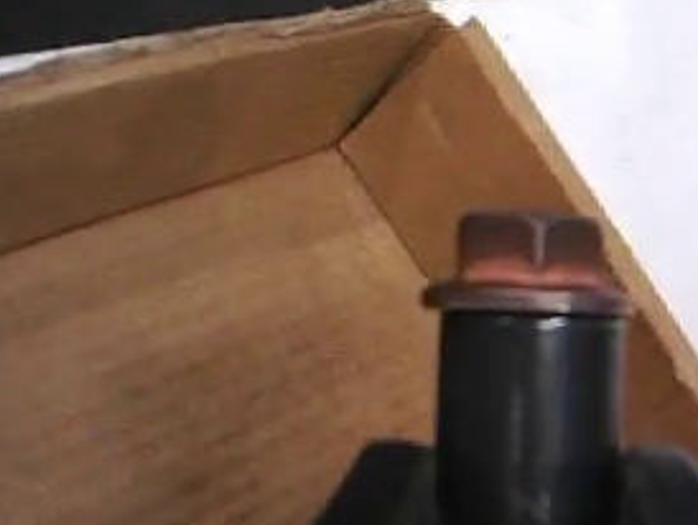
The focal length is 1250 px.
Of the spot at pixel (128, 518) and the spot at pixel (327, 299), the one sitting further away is the spot at pixel (327, 299).
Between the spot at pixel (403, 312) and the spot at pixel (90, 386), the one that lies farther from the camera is the spot at pixel (403, 312).
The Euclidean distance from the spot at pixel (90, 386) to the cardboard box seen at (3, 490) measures 20 millimeters.
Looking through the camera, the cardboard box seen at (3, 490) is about 182 millimeters away.
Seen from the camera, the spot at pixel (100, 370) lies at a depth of 196 millimeters.
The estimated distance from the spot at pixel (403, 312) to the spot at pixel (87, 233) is 56 millimeters.
